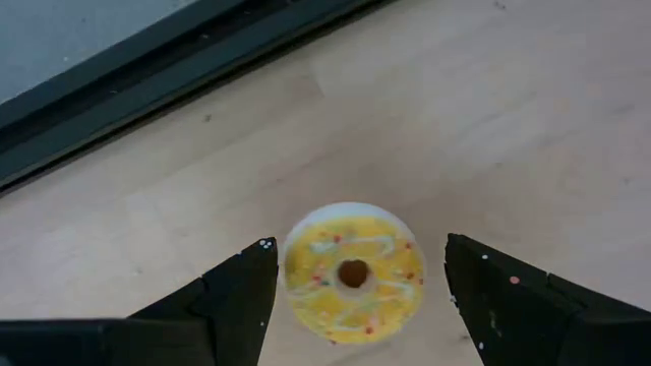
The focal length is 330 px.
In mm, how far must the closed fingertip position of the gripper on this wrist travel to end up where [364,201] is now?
16

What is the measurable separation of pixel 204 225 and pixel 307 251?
0.144ft

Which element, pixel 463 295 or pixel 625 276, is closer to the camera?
pixel 463 295

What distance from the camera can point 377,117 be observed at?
0.113m

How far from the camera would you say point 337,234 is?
0.103 meters

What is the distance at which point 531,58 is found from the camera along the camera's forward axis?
0.108 metres

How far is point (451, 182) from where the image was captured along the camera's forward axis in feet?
0.380

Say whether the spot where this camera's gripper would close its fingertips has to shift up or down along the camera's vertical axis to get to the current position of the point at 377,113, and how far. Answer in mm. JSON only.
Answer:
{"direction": "up", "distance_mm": 44}

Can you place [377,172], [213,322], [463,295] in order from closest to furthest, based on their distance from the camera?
1. [213,322]
2. [463,295]
3. [377,172]

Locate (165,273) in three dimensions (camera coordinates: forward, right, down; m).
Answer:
(0.126, -0.063, 0.034)

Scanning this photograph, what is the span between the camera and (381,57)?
4.32 inches

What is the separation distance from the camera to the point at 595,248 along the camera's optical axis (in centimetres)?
11.8

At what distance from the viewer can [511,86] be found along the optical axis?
0.110 meters

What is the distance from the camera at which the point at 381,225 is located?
10.3cm

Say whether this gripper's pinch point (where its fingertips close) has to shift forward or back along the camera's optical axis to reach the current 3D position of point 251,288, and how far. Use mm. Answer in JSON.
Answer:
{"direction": "back", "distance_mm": 30}

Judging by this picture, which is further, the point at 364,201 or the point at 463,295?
the point at 364,201

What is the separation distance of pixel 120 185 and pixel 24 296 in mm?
64

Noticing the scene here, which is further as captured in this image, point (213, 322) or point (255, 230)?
point (255, 230)

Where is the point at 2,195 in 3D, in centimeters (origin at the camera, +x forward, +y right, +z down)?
(12.3, -12.3, 0.4)

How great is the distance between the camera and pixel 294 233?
0.359 ft

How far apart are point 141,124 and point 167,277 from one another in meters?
0.058

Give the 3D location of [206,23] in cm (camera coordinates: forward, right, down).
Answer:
(10.3, -3.8, -5.1)

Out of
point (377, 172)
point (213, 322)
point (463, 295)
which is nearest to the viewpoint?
point (213, 322)

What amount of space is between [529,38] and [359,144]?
2.57 inches

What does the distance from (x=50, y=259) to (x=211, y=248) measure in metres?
0.065

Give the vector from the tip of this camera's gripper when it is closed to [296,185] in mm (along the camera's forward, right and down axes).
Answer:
(9, -21, -19)

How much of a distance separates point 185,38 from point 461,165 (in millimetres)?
101
